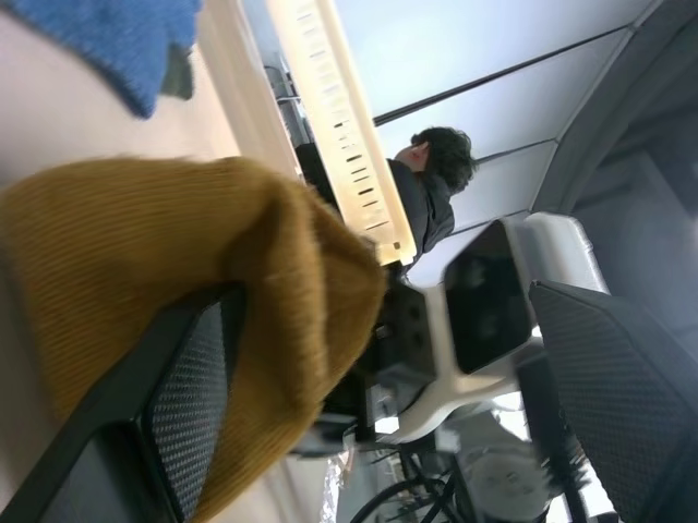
Q: Which of the two, the surface at x=50, y=46 or the sock near x=164, y=239, is further from the camera?
A: The surface at x=50, y=46.
Q: whats closer to the camera the surface at x=180, y=93 or the surface at x=220, y=339
A: The surface at x=220, y=339.
Q: Work out how far the surface at x=130, y=16 is from the camera's viewpoint.
A: 16.4 centimetres.
Q: For my depth test, please say which of the surface at x=369, y=247 and the surface at x=479, y=254 is the farther object.
A: The surface at x=479, y=254.
Q: Can you tell how far the surface at x=445, y=324 is from the camera?
A: 15.5 centimetres.
